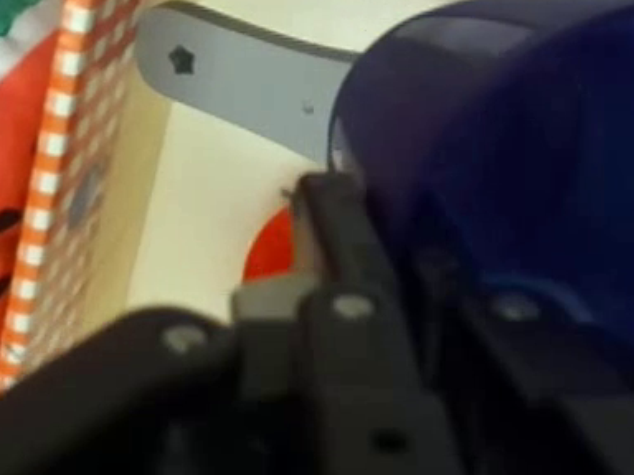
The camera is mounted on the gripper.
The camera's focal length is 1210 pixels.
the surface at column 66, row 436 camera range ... 4.1 inches.
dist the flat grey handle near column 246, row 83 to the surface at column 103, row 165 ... 2.3 inches.
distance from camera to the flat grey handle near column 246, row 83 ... 10.7 inches.
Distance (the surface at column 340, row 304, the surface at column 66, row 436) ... 1.4 inches.
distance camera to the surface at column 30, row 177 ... 12.1 inches.
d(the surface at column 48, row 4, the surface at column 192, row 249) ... 5.1 inches.
